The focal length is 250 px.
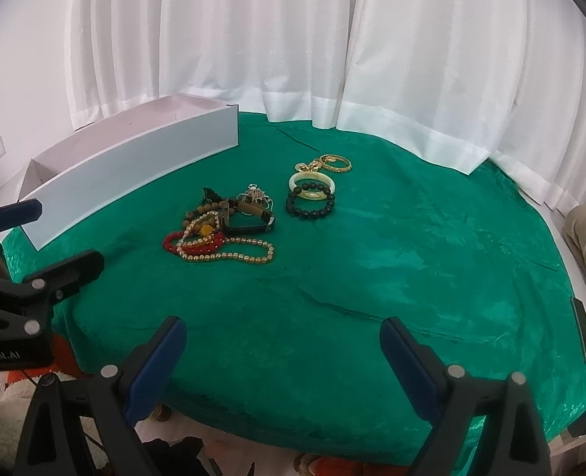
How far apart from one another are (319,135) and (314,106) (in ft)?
0.31

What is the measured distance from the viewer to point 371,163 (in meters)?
0.50

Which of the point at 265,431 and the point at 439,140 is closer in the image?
the point at 265,431

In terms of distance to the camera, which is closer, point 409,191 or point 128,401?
point 128,401

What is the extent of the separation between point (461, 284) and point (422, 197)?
8.01 inches

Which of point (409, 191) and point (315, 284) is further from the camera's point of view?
point (409, 191)

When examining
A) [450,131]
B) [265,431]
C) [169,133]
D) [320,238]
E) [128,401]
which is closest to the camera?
[128,401]

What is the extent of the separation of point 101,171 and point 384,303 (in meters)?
0.45

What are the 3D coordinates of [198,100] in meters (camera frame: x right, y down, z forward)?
(-0.204, -0.305, 0.470)

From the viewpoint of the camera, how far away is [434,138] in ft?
1.70

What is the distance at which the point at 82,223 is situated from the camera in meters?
0.31

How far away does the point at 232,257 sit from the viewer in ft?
0.91

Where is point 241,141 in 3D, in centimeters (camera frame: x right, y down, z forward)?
(-11.0, -21.1, 51.4)

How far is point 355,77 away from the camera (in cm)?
51.3

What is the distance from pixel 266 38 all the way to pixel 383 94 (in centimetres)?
34.2

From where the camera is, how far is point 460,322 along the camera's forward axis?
23.4cm

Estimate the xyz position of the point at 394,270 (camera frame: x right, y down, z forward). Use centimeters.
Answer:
(12.1, 3.8, 28.4)

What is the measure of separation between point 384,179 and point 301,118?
31.0 cm

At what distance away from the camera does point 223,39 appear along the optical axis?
53.1cm

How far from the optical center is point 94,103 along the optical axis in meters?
0.66

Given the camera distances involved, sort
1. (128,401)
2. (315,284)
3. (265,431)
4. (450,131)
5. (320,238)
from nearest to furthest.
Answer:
(128,401) < (265,431) < (315,284) < (320,238) < (450,131)

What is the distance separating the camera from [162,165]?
406 mm

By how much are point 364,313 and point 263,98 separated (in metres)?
0.60
